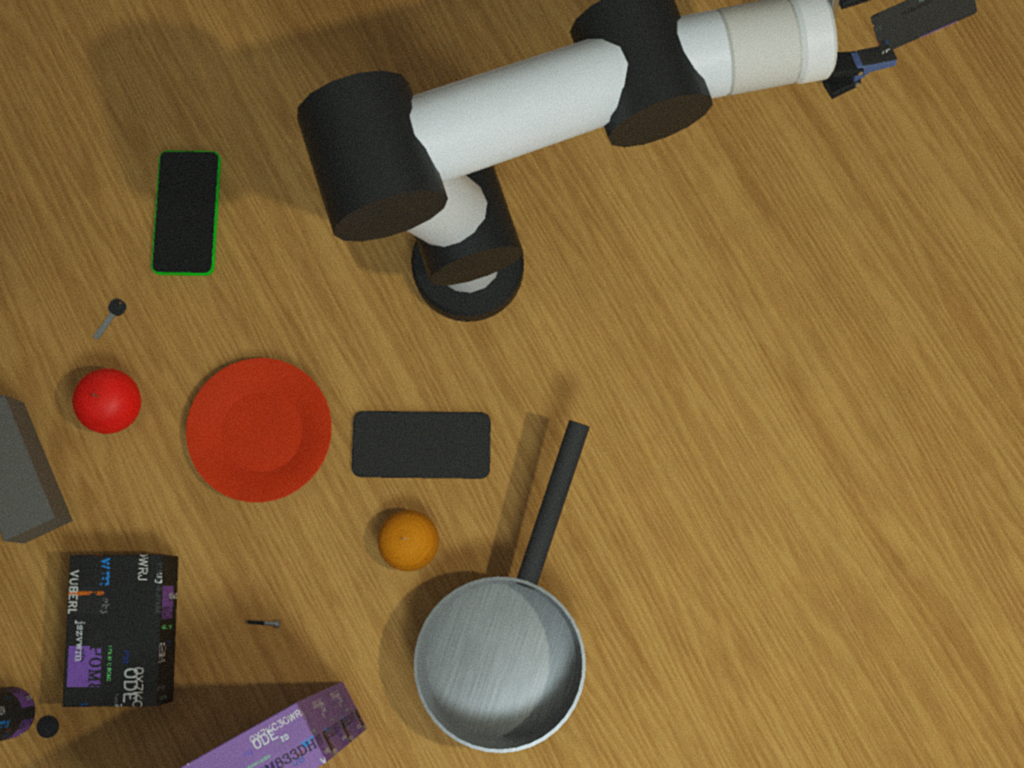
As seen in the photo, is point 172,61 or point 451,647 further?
point 172,61

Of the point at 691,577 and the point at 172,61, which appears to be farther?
the point at 172,61

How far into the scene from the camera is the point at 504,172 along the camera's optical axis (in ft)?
4.62

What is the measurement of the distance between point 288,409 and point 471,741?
0.41m

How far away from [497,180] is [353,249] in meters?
0.26

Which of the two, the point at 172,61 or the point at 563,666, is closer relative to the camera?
the point at 563,666

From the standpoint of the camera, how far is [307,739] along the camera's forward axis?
1.03 m

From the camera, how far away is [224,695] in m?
1.31

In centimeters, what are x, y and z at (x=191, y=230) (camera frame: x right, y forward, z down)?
(-36.1, 139.1, -17.3)

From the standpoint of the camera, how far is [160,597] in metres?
1.27

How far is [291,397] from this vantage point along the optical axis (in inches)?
53.50

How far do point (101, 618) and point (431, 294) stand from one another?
48.1 centimetres

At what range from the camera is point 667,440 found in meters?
1.35

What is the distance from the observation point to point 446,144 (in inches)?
38.23

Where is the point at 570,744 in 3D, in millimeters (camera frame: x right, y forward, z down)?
(62, 1299, 379)

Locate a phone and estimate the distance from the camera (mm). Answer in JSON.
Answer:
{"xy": [186, 213], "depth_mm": 1394}

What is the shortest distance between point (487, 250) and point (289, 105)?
0.41 m

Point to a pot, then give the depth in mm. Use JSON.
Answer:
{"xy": [506, 643], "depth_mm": 1314}

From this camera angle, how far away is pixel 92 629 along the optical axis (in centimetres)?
126.3
